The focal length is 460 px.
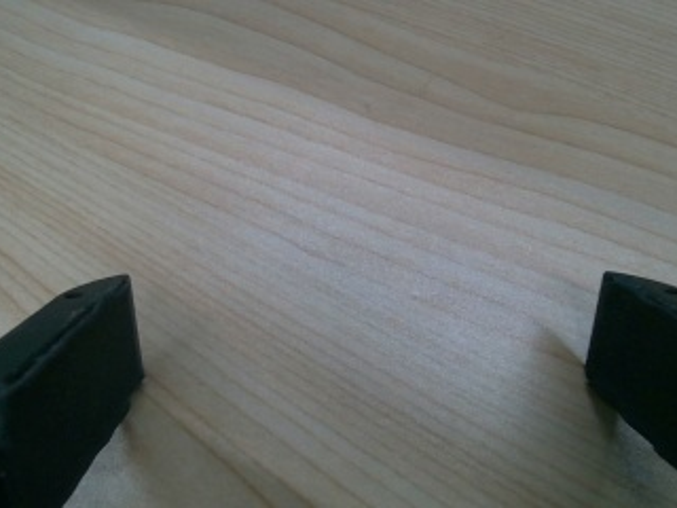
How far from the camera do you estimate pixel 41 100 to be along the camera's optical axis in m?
0.13

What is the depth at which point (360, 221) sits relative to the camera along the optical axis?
0.372ft

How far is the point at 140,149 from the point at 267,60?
4.7 centimetres

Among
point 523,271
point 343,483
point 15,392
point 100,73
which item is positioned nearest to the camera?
point 15,392

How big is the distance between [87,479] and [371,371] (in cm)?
5.9

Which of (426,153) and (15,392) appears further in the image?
(426,153)

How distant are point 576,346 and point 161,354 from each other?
0.293 feet

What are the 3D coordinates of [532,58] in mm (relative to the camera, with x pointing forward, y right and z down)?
(141, 59, -60)

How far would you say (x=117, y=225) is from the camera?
4.34 inches

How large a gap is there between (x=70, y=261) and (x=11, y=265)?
1.4 cm

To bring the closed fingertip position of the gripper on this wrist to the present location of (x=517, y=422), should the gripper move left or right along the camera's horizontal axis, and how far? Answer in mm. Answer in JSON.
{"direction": "right", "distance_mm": 31}

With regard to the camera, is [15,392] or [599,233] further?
[599,233]

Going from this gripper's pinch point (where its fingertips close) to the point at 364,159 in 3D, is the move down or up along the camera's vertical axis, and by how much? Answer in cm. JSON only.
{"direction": "up", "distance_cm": 3.1}

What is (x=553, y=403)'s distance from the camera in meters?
0.10

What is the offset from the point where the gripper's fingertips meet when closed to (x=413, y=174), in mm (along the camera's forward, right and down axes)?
(7, 15, -27)

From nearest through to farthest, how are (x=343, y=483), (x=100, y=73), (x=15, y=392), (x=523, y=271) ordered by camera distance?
1. (x=15, y=392)
2. (x=343, y=483)
3. (x=523, y=271)
4. (x=100, y=73)

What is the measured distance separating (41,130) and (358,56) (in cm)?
9.3

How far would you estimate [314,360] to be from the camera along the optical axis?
9.7cm

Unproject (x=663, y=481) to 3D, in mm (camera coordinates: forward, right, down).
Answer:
(90, 62, 43)

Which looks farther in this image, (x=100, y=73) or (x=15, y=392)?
(x=100, y=73)

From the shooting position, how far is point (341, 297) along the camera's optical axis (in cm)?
10.4

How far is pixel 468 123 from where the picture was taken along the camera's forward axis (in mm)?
129

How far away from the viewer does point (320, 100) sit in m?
0.13

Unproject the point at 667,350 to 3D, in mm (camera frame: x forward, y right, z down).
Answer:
(69, 49, 14)

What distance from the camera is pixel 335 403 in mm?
94

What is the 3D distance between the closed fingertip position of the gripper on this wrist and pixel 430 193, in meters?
0.03

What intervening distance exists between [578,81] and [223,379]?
12.9cm
